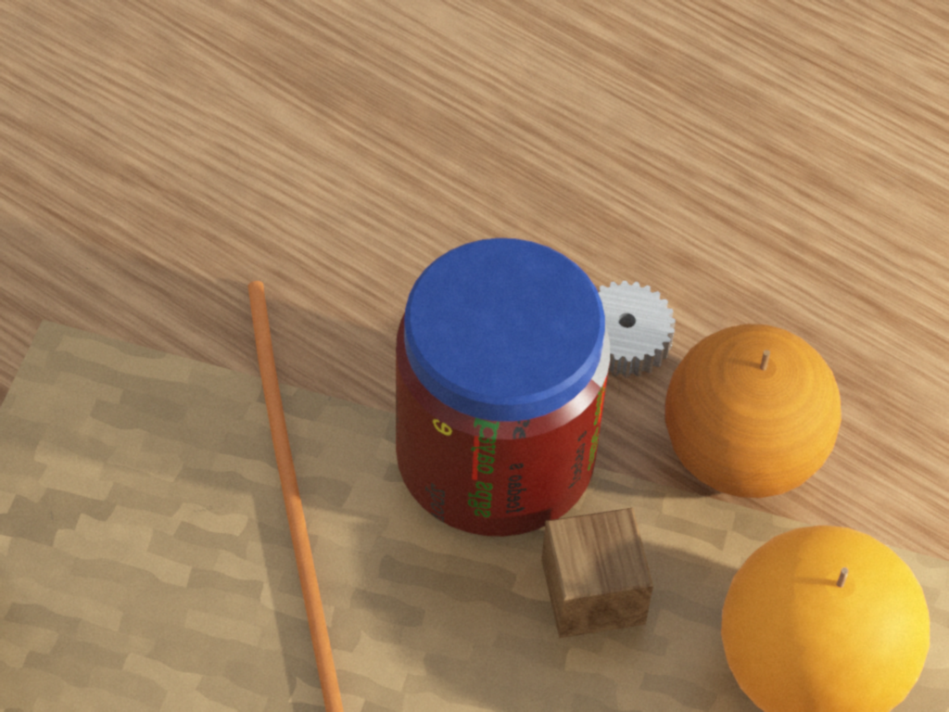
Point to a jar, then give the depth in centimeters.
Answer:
(499, 386), 80.4 centimeters

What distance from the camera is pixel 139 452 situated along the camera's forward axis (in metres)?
0.898

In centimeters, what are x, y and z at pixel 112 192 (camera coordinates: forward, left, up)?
(96.6, 15.1, 6.8)

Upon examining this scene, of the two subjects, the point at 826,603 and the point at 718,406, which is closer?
the point at 826,603

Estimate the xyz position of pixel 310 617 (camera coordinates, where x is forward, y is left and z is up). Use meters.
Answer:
(0.855, 0.060, -0.097)

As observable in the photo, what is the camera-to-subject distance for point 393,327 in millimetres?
933

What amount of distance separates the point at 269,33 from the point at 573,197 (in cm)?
15.7

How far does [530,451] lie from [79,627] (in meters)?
0.181

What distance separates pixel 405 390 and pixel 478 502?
55 mm

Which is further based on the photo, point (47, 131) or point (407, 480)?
point (47, 131)

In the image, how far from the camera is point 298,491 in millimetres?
886

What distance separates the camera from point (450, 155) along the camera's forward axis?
98.1cm

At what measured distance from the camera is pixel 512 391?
803 mm

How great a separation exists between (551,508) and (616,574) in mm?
44

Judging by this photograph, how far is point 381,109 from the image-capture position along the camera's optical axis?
3.259 ft

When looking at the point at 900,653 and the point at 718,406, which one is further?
the point at 718,406

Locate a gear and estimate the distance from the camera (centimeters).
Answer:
(636, 328), 92.1 centimeters

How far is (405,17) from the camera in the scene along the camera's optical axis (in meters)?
1.022

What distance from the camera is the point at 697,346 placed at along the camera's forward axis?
0.875m
